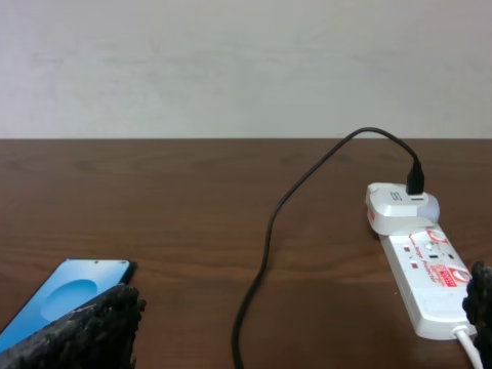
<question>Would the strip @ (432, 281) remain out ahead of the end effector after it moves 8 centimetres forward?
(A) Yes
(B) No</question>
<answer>A</answer>
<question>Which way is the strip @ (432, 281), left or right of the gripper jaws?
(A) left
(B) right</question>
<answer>B</answer>
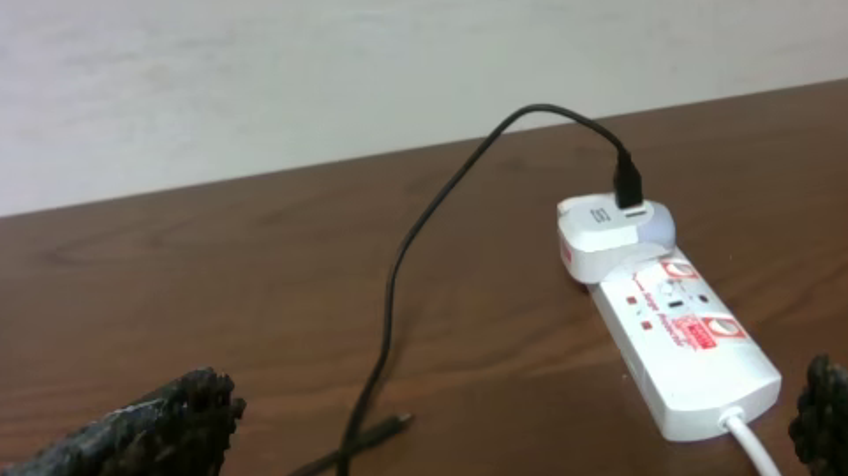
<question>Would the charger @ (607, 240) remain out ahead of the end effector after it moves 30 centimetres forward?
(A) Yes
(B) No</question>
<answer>B</answer>
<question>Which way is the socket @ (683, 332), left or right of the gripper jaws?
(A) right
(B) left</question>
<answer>A</answer>
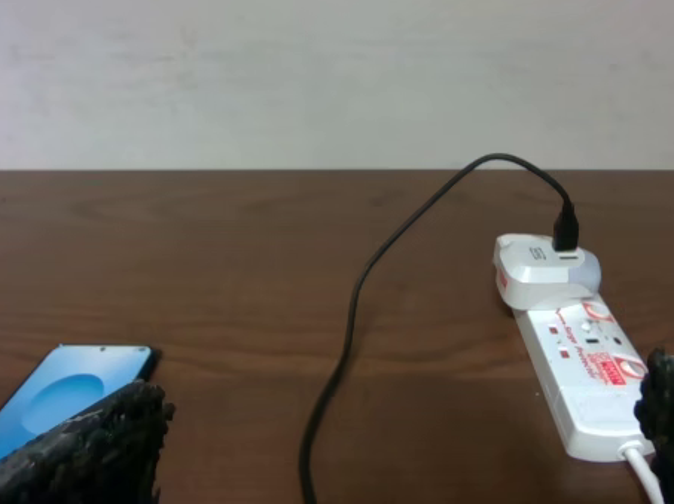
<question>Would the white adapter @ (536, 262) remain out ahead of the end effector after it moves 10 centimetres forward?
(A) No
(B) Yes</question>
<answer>B</answer>
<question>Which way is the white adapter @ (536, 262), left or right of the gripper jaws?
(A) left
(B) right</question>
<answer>B</answer>
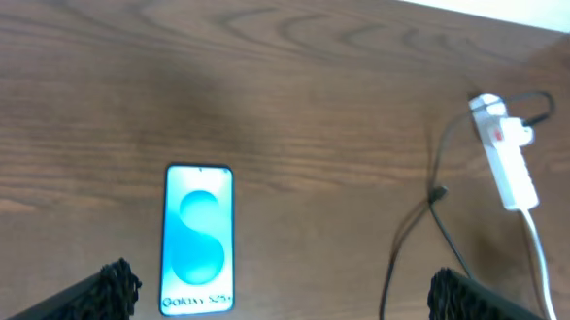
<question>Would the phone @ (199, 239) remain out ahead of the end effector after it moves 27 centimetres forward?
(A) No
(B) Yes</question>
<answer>A</answer>
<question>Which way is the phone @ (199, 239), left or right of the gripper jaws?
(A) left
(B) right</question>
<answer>A</answer>
